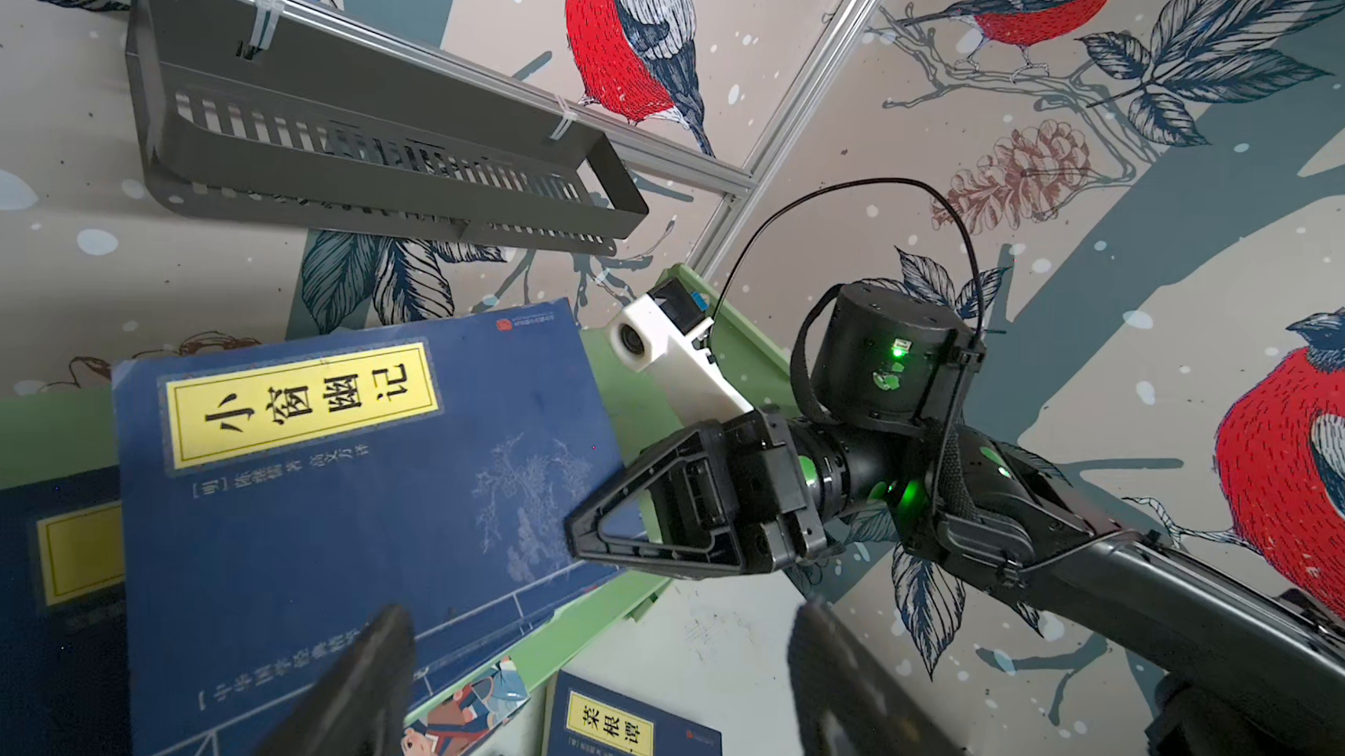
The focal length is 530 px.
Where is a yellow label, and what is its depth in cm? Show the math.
Position in the image: (249, 410)
Endpoints: (294, 362), (307, 439)
Size in the image = sqrt((307 - 294)^2 + (439 - 362)^2) = 78 px
Physical size: about 2.9 cm
Distance from the camera = focal length * physical size / size in the image = 530 * 2.9 / 78 = 19.7 cm
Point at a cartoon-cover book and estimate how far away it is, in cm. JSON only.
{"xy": [464, 721], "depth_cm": 33.2}
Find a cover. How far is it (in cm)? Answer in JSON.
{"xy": [348, 473], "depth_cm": 20.2}
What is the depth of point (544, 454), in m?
0.244
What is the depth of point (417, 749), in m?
0.310
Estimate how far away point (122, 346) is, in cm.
47.5
